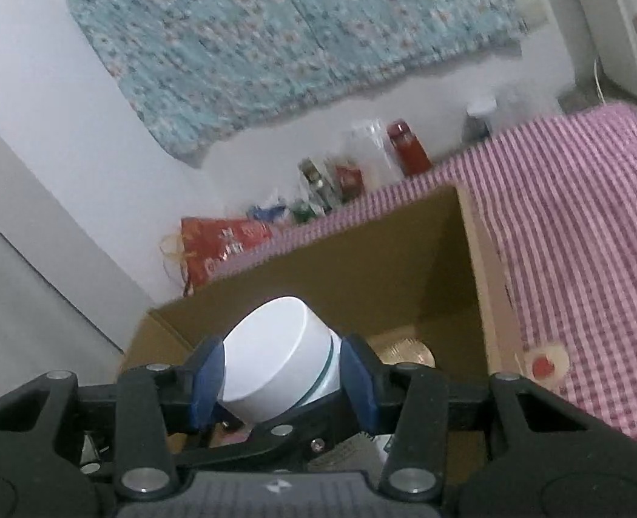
Operator: Calculate the distance from the spot at (229, 94) to the spot at (512, 125).
a: 355.6 cm b: 46.2 cm c: 180.2 cm d: 91.3 cm
Robot: d: 91.3 cm
Operator: Calculate the distance from the spot at (437, 334) to the spot at (231, 42).
a: 37.4 cm b: 125.7 cm c: 68.5 cm
Robot: b: 125.7 cm
Operator: Calculate the distance from the spot at (553, 2) to the spot at (499, 166).
a: 63.5 cm b: 309.1 cm c: 182.4 cm d: 107.6 cm
Robot: d: 107.6 cm
Operator: What's the depth of the spot at (231, 42) in this frame?
a: 80.7 cm b: 131.4 cm
Robot: b: 131.4 cm
Operator: depth of the spot at (437, 334)
a: 83.1 cm b: 55.4 cm c: 36.9 cm
Robot: c: 36.9 cm
Operator: depth of the spot at (499, 166)
a: 90.8 cm b: 47.4 cm
Robot: b: 47.4 cm
